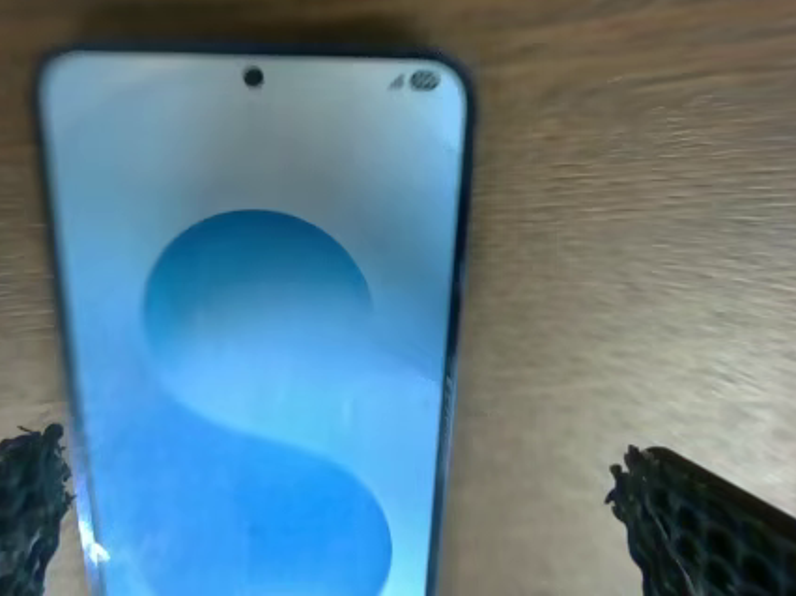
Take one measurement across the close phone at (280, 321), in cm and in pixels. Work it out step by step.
True size: about 7.9 cm
Endpoints: (62, 321), (456, 321)
Size in pixels = 456 - 62 = 394 px
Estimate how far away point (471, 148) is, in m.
0.116
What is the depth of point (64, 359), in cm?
12.7
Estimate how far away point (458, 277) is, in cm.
12.3
